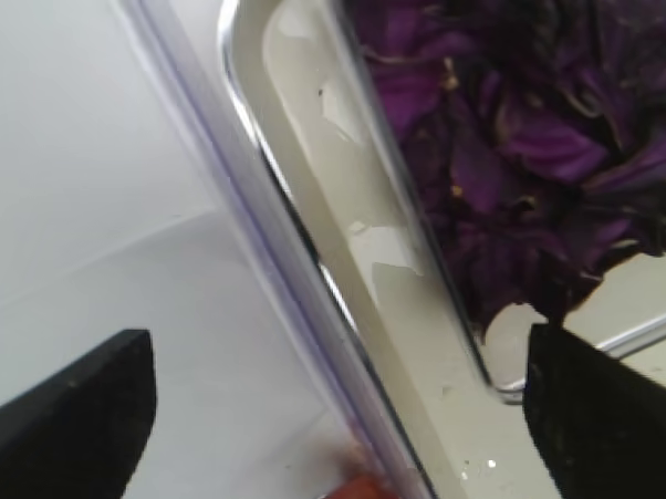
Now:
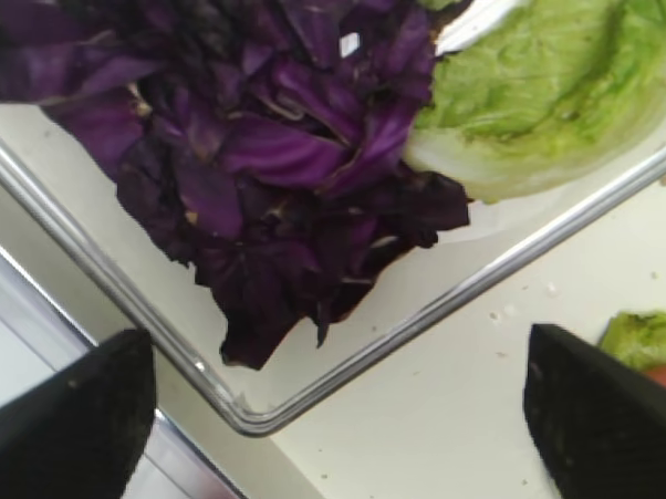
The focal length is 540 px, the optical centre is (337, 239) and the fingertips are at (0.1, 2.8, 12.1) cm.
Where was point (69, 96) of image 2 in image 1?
[408, 58]
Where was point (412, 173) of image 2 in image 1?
out of view
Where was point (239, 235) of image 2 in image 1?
[491, 214]
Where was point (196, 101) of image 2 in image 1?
[511, 84]
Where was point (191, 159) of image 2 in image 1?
[472, 138]
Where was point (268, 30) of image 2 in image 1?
[581, 32]
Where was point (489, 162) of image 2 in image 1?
out of view
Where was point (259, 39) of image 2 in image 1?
[573, 39]
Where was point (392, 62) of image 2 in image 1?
[659, 81]
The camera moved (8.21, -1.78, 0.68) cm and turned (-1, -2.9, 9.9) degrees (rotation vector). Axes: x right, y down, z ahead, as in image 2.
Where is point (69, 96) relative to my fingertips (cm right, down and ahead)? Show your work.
In image 1: (408, 58)
Lens distortion: small
Corrected for the turn = (408, 58) rotated by (1, 2.9, -9.9) degrees = (403, 34)
Disparity in x = 403 - 69 = 334 px
Pixels from centre = 403 - 337 = 66 px
Depth = (focal length * move right - pixels from centre * move ahead) / disparity = (540 * 8.21 - 66 * 0.68) / 334 = (4433.4 - 44.88) / 334 = 4388.52 / 334 = 13.1 cm
Right of the camera = (x - centre x) * depth / focal length = (69 - 337) * 13.1 / 540 = -6.5 cm
Down from the camera = (y - centre y) * depth / focal length = (96 - 239) * 13.1 / 540 = -3.5 cm
From the fingertips = (right, down, depth) - fingertips = (-6.5, -3.5, 13.1) - (0.1, 2.8, 12.1) = (-6.6, -6.3, 1.0) cm
Between the fingers? no
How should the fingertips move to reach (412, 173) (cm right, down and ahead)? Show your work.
In image 1: out of view, so can't triangulate
Estimated depth ≈ 14.8 cm
Right of the camera = (x - centre x) * depth / focal length = (412 - 337) * 14.8 / 540 = 2.1 cm
Down from the camera = (y - centre y) * depth / focal length = (173 - 239) * 14.8 / 540 = -1.8 cm
From the fingertips = (right, down, depth) - fingertips = (2.1, -1.8, 14.8) - (0.1, 2.8, 12.1) = (2.0, -4.6, 2.7) cm
Between the fingers? no
